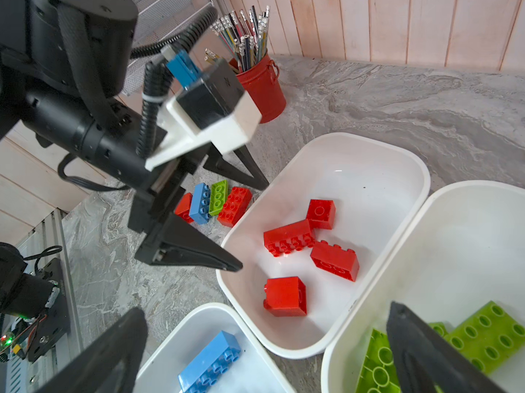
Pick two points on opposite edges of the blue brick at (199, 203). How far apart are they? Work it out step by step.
Real size ≈ 6.9 cm
Edges: (199, 183), (200, 223)
Size in the image = √((200 − 199)² + (223 − 183)²) = 40 px
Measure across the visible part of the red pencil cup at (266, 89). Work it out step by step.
Real size ≈ 10.9 cm
Edges: (254, 66), (279, 114)
Size in the image = √((279 − 254)² + (114 − 66)²) = 54 px
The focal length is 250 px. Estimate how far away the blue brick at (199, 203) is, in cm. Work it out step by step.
Depth = focal length × real size / size in the image = 250 × 6.9 / 40 = 43.1 cm
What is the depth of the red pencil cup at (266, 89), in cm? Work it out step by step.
Depth = focal length × real size / size in the image = 250 × 10.9 / 54 = 50.5 cm
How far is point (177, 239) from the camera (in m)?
0.179
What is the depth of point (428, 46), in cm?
45.4
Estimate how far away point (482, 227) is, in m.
0.253
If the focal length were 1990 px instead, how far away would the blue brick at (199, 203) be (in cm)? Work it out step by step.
Depth = focal length × real size / size in the image = 1990 × 6.9 / 40 = 343.3 cm
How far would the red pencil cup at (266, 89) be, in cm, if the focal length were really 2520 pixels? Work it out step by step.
Depth = focal length × real size / size in the image = 2520 × 10.9 / 54 = 508.7 cm
